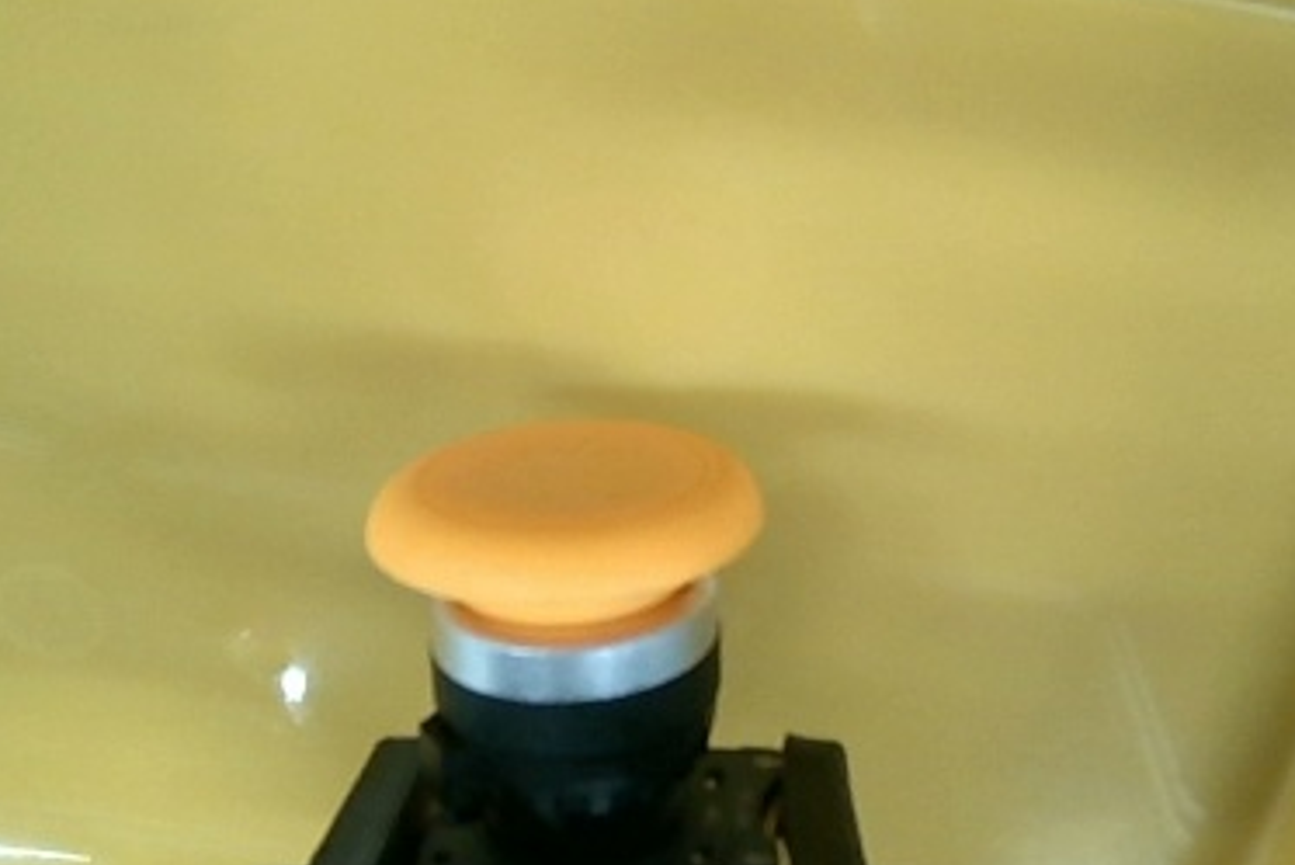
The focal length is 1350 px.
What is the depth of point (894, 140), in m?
0.15
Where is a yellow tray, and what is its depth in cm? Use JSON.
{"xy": [227, 29], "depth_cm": 15.0}
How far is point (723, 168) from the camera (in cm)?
15.4
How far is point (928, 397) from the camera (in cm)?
16.6
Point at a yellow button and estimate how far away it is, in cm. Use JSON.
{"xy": [550, 522], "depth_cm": 12.6}
